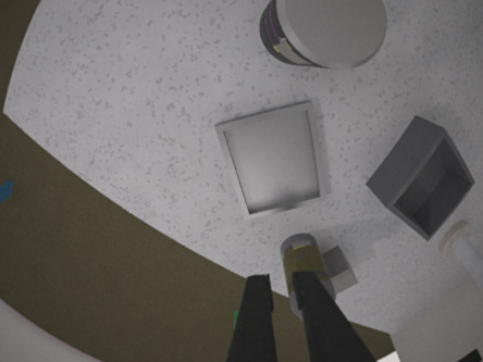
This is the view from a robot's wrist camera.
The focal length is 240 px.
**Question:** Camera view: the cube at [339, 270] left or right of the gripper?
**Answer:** right

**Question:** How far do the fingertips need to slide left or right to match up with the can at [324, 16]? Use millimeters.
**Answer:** right: 33 millimeters

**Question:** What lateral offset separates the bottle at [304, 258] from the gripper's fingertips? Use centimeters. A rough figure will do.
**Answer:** right: 7 centimeters

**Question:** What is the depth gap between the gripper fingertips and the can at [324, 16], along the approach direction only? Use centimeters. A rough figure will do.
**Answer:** about 7 centimeters

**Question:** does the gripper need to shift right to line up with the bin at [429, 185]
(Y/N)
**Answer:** Y

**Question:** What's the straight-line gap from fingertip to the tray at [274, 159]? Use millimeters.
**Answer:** about 186 millimeters

